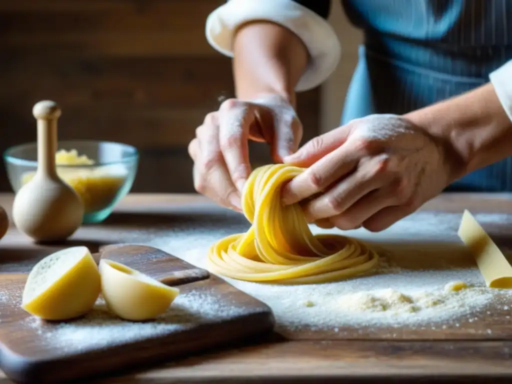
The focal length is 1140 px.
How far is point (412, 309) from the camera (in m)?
1.026
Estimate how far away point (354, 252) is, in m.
1.181
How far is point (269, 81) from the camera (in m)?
1.393
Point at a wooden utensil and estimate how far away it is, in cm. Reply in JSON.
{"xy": [47, 188], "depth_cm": 120.8}
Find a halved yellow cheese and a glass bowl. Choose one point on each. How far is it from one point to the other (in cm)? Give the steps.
Halved yellow cheese: pixel (133, 292), depth ≈ 95.3 cm
Glass bowl: pixel (82, 176), depth ≈ 129.1 cm
Difference in the image plane ≈ 13.8 cm
Depth difference = 129.1 - 95.3 = 33.8 cm
Distance = sqrt(difference in the image plane^2 + depth difference^2) = sqrt(13.8^2 + 33.8^2) = 36.5 cm
